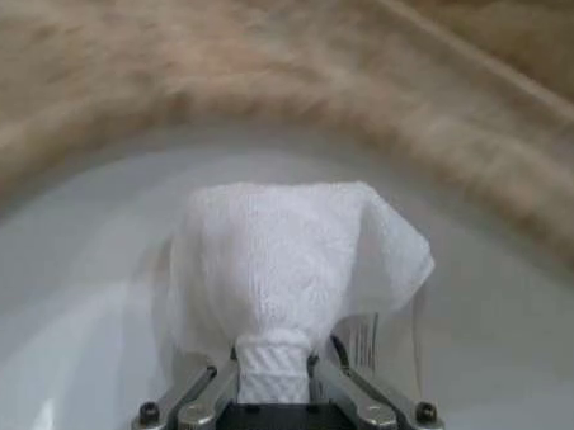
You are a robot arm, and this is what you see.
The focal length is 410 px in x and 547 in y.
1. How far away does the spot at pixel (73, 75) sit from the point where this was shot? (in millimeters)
Its depth is about 200 millimeters.
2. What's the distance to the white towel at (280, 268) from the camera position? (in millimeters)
It's 179 millimeters away.
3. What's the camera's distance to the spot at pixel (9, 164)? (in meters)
Maybe 0.164 meters.
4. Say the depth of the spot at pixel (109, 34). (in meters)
It's roughly 0.233 meters from the lens.
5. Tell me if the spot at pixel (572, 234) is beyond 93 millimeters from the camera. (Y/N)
Y.
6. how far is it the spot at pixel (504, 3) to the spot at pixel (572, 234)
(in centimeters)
15.9 centimeters or so.
